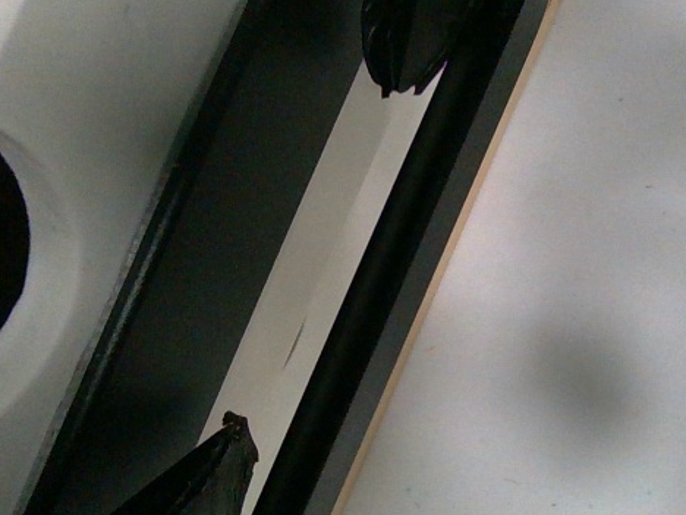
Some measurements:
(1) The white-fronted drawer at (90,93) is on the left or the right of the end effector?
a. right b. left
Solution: b.
